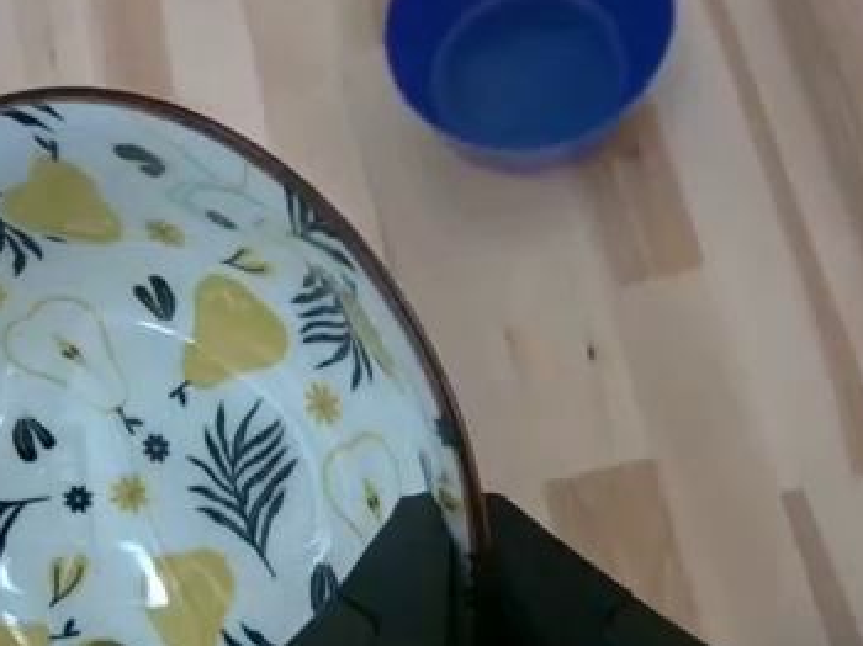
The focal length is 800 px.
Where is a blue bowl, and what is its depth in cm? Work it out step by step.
Location: (526, 23)
Edge pixels: (390, 57), (662, 57)
Span in the image = 662 - 390 = 272 px
Physical span: about 12.0 cm
Distance from the camera = focal length * physical span / span in the image = 800 * 12.0 / 272 = 35.3 cm
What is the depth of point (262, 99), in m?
0.417
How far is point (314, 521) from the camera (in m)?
0.149
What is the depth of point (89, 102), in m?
0.116
